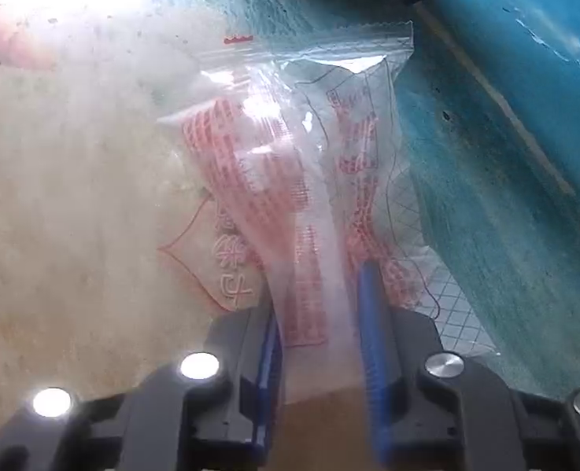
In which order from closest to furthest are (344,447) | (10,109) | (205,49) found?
(344,447)
(10,109)
(205,49)

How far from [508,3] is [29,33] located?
0.849 ft

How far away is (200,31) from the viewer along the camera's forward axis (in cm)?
17.5

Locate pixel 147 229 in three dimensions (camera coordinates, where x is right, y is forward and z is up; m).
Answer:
(-0.039, 0.131, 0.001)

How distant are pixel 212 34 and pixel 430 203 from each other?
0.344 ft

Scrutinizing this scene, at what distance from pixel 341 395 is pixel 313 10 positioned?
0.522 ft

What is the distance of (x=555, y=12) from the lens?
0.257 metres

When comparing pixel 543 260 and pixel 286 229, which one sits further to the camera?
pixel 543 260

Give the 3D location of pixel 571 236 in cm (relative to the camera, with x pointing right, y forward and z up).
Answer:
(10.7, 16.3, -0.4)

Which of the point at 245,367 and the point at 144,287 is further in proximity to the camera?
the point at 144,287

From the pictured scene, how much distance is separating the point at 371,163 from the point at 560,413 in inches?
3.49

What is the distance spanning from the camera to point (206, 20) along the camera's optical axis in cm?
17.9

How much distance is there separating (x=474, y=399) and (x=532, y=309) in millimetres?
93

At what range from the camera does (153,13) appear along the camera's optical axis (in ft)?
0.575

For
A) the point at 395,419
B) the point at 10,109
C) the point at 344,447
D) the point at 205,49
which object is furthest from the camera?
the point at 205,49

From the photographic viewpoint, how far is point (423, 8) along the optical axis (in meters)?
0.218

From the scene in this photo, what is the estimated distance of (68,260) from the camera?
0.122 meters

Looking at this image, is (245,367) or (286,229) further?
(286,229)

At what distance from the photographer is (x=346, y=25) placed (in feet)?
0.641

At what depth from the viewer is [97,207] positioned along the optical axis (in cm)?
13.1

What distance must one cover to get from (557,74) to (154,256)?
21.8 centimetres

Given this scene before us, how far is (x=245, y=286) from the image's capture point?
125 millimetres

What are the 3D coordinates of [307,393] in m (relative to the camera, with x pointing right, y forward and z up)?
(0.004, 0.120, -0.041)
